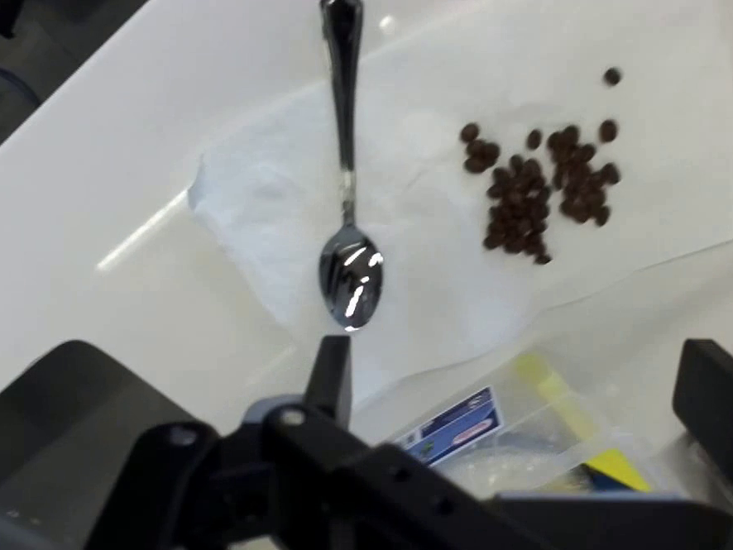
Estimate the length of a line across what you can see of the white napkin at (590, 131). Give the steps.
Actual size ≈ 20.8 cm
Endpoints: (359, 224), (730, 76)
Apparent size = √((730 - 359)² + (224 - 76)²) = 399 px
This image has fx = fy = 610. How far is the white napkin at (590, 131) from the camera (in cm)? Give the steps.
Distance from the camera = focal length × actual size / apparent size = 610 × 20.8 / 399 = 31.8 cm
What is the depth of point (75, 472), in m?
0.597
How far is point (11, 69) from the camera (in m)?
1.128
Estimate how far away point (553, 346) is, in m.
0.387
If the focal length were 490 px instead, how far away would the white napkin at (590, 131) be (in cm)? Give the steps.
Distance from the camera = focal length × actual size / apparent size = 490 × 20.8 / 399 = 25.5 cm
